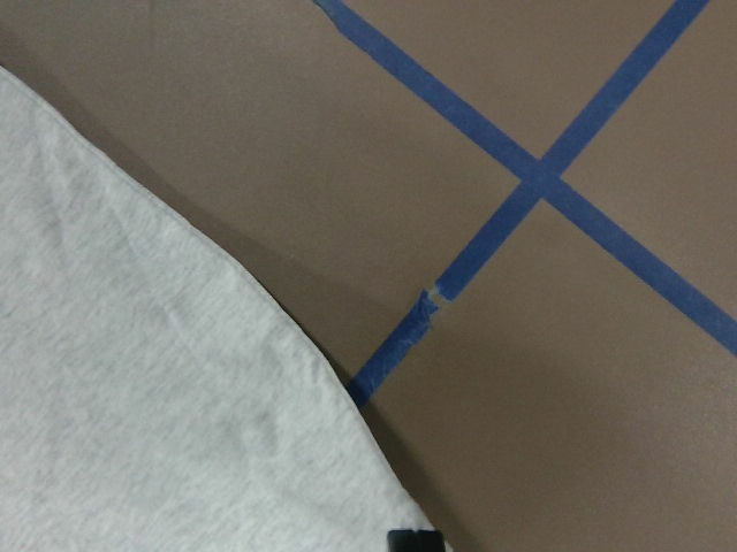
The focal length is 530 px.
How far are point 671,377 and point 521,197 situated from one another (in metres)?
0.089

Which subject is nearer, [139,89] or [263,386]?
[263,386]

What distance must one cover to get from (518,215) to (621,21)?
8.5cm

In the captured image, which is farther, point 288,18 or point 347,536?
point 288,18

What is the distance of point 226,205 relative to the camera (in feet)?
0.725

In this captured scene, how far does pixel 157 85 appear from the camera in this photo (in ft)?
0.740

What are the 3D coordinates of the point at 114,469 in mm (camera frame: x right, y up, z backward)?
(-100, -77, -208)

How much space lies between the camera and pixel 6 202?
0.738ft

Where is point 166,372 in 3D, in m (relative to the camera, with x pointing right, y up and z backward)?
(-0.080, -0.039, -0.210)

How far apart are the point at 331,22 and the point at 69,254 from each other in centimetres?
14.4

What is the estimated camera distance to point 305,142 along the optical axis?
21.8 cm

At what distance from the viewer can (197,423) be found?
0.676 ft

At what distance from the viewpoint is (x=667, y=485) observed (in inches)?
7.87

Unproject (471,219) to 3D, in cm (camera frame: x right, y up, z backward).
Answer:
(4.0, 2.2, -21.0)

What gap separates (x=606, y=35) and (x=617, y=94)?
24 millimetres

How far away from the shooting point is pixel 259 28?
22.1 cm

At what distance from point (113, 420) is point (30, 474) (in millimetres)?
41

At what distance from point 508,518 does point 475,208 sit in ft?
0.397

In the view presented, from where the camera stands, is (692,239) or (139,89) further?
(139,89)

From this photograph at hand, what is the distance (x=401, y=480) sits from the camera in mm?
210

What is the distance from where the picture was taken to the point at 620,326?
0.203 metres
